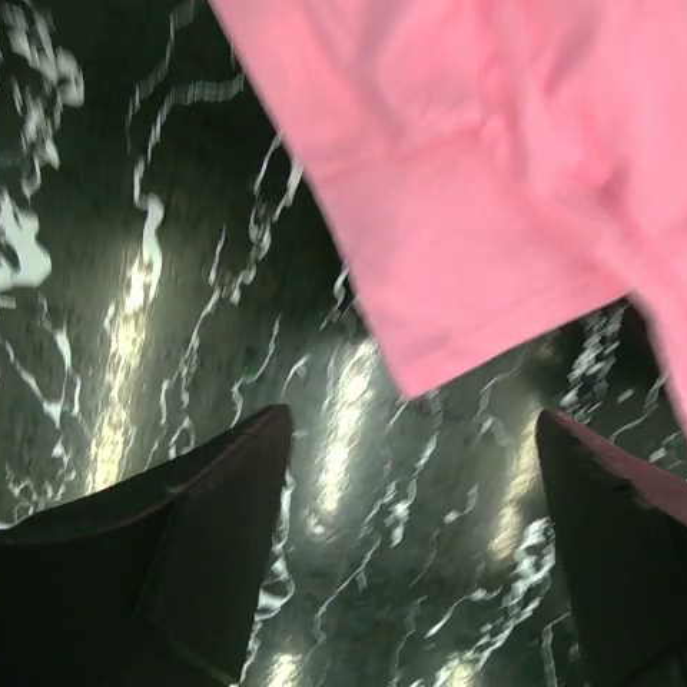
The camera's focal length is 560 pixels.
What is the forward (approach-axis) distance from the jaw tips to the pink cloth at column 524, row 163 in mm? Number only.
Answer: 177
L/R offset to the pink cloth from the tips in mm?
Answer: right: 55
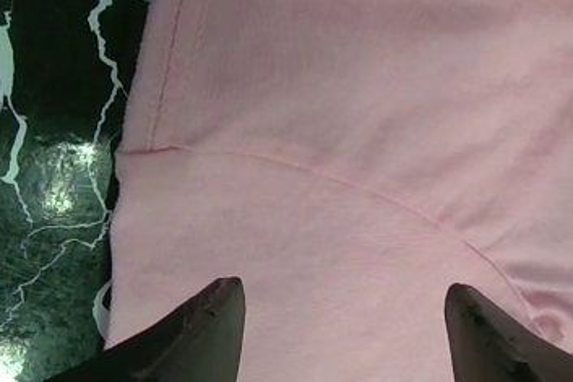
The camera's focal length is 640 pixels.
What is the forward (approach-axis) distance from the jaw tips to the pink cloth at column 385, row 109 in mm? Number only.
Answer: 68
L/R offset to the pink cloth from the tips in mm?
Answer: right: 11
